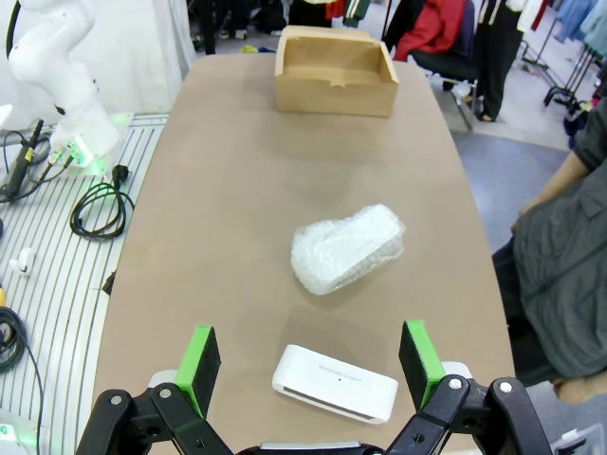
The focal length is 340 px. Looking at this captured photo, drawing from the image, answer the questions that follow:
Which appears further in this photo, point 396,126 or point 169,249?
point 396,126

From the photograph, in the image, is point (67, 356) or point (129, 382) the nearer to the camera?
point (129, 382)

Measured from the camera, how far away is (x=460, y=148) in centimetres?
199.4

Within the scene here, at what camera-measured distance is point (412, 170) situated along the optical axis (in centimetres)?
61.0

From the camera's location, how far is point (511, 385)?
0.084m

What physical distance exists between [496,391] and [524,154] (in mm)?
2548

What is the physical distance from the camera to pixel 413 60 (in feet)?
6.789

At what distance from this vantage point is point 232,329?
44.2 cm

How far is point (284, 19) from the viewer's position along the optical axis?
248.9 centimetres

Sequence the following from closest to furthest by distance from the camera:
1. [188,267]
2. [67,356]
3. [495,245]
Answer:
[188,267] < [67,356] < [495,245]

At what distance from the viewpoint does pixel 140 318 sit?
441 millimetres

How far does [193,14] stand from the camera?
252.1cm

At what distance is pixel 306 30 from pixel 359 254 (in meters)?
0.621

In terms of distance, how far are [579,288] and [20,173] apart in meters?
1.276

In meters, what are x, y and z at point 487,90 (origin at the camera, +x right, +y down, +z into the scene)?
(1.280, -1.017, 2.046)

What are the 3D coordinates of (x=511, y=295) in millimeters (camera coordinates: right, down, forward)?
(442, 128, 640)

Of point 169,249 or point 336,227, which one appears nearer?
point 336,227

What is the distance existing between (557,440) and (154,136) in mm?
1913

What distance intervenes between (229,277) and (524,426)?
44.7 centimetres

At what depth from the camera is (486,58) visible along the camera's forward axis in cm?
189.7

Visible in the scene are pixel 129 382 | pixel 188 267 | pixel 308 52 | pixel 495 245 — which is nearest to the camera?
pixel 129 382

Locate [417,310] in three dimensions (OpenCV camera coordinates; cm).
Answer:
(16.0, 10.6, 46.6)

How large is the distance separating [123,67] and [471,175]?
6.786ft
